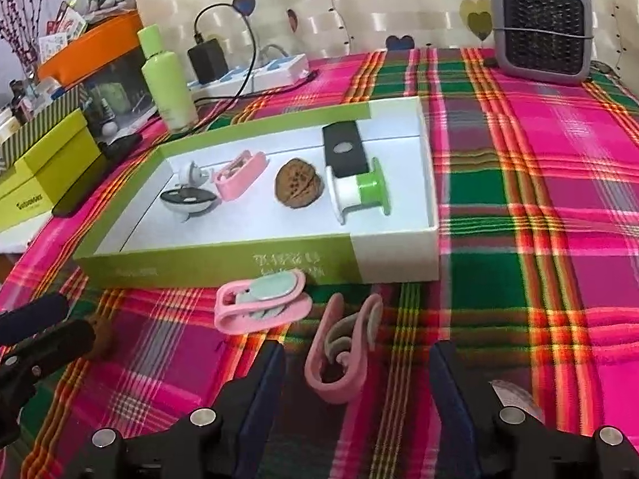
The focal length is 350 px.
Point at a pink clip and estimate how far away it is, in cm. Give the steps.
Position in the image: (339, 354)
Opposite edges: (315, 338), (368, 352)
Span in the image = √((368 − 315)² + (352 − 338)²) = 55 px
True span ≈ 2.3 cm
Depth = focal length × true span / span in the image = 350 × 2.3 / 55 = 14.6 cm
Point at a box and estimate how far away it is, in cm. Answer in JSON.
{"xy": [300, 183], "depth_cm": 21.3}
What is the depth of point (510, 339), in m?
0.139
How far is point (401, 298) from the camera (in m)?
0.167
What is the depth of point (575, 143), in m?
0.230
